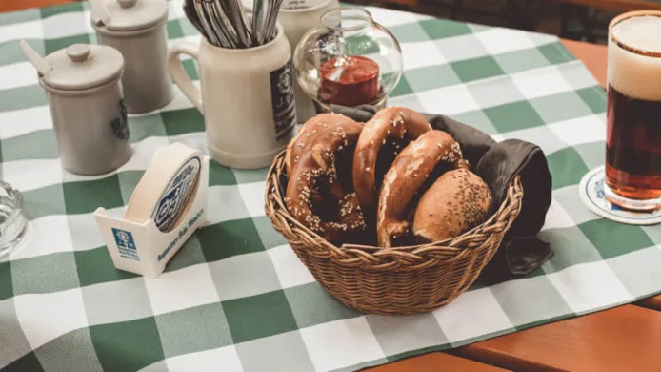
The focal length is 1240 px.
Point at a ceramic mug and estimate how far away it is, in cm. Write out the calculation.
Location: (242, 98)
Edges: (202, 39), (272, 159)
Size in pixels = sqrt((272 - 202)**2 + (159 - 39)**2) = 139 px
Real size ~ 13.6 cm
Distance = focal length * real size / size in pixels = 1240 * 13.6 / 139 = 121.3 cm
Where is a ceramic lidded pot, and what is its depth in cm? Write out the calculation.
Location: (88, 108)
Edges: (78, 44), (97, 174)
Size in pixels = sqrt((97 - 78)**2 + (174 - 44)**2) = 131 px
Real size ~ 12.6 cm
Distance = focal length * real size / size in pixels = 1240 * 12.6 / 131 = 119.3 cm
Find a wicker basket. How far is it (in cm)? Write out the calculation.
Location: (391, 265)
Edges: (292, 248), (485, 265)
Size in pixels = sqrt((485 - 292)**2 + (265 - 248)**2) = 194 px
Real size ~ 15.9 cm
Distance = focal length * real size / size in pixels = 1240 * 15.9 / 194 = 101.6 cm
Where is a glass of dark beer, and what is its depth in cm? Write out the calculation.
Location: (648, 102)
Edges: (632, 209), (659, 12)
Size in pixels = sqrt((659 - 632)**2 + (209 - 12)**2) = 199 px
Real size ~ 18.4 cm
Distance = focal length * real size / size in pixels = 1240 * 18.4 / 199 = 114.7 cm
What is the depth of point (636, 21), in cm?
118.8
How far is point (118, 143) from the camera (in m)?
1.24
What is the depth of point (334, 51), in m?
1.25
